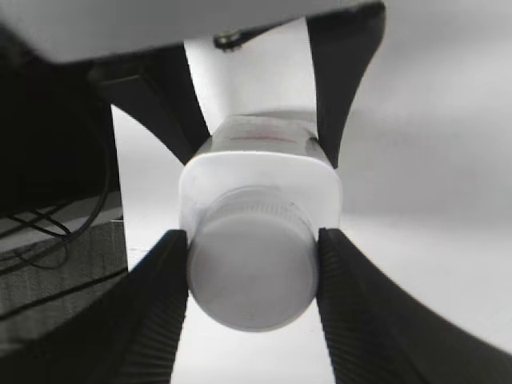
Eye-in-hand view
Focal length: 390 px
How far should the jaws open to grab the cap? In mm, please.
35
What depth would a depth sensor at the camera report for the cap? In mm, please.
110
